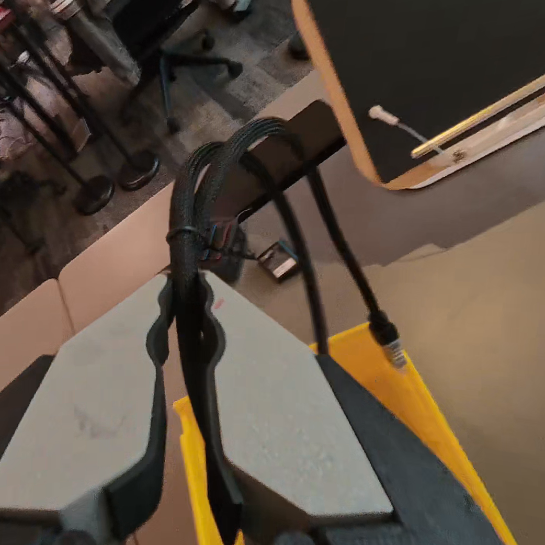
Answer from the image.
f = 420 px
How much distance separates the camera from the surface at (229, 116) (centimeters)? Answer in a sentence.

The distance between the lens and the surface at (229, 116) is 204.1 cm.

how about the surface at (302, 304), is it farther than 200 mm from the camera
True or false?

True

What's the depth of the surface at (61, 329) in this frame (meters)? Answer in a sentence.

The surface at (61, 329) appears at a camera distance of 0.633 m.

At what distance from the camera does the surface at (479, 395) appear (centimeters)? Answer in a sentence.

From the lens, the surface at (479, 395) is about 42.5 cm away.

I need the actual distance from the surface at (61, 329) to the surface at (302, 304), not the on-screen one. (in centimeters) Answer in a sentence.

A straight line from the surface at (61, 329) to the surface at (302, 304) would be 39.6 cm long.

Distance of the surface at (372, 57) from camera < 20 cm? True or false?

False

